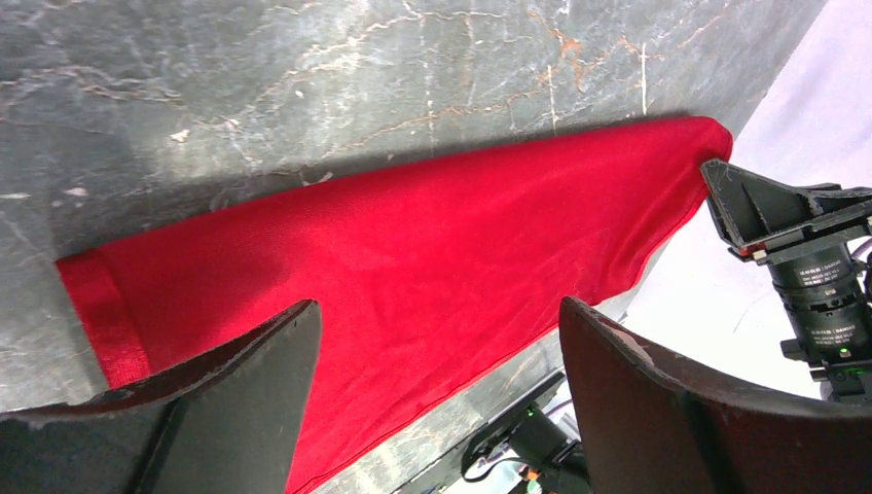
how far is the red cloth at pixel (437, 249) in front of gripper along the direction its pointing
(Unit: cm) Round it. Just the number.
6
